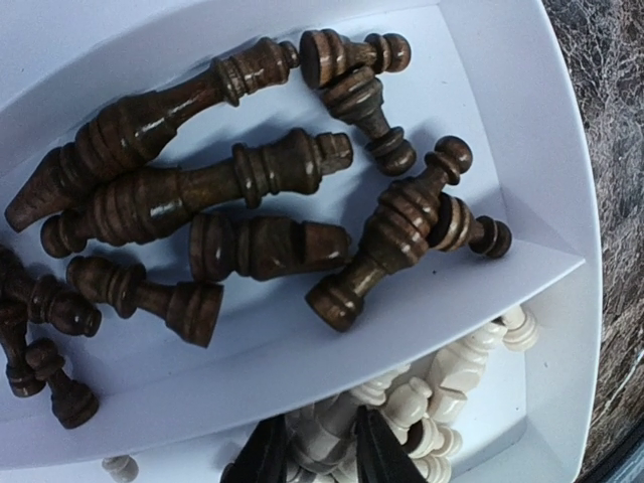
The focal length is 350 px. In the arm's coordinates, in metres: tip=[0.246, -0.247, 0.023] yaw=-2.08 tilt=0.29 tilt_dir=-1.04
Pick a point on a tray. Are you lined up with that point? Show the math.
Tray: pixel (486, 81)
Where the gripper would land: (321, 426)
Gap right in the picture: about 0.048 m
Gap up in the picture: about 0.099 m
Picture right, in the arm's axes = (cos(yaw), sin(yaw)) = (cos(-2.08), sin(-2.08)) = (-0.487, -0.873)
Picture up, in the arm's axes = (-sin(yaw), cos(yaw)) = (0.873, -0.487)
Move = gap right * picture right + gap up * picture up = 0.048 * (-0.487, -0.873) + 0.099 * (0.873, -0.487) = (0.063, -0.090) m
New position = tip + move = (0.246, -0.247) + (0.063, -0.090) = (0.309, -0.337) m
Length of the move = sqrt(0.063^2 + (-0.090)^2) = 0.110 m
Lined up (within 0.02 m)? 0.110 >= 0.02, so no
